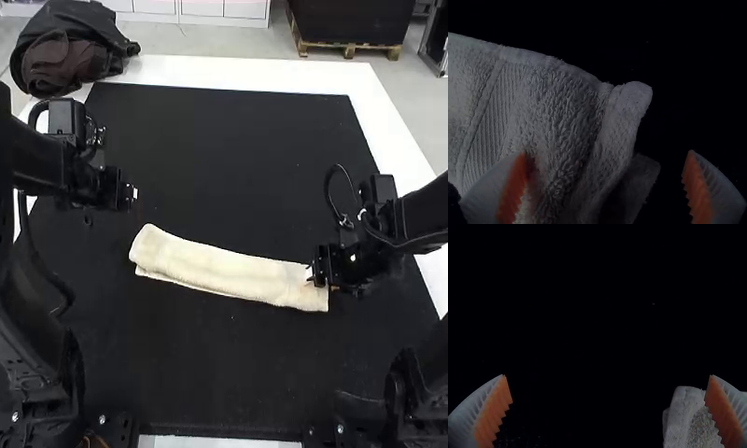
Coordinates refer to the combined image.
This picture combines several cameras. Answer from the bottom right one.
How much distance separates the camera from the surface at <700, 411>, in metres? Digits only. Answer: 0.193
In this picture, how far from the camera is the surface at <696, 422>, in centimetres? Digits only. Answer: 19.1
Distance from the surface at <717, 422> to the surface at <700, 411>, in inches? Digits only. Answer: 3.7
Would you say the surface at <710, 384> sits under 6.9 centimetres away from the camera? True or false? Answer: false
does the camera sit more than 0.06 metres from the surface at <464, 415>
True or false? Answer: true
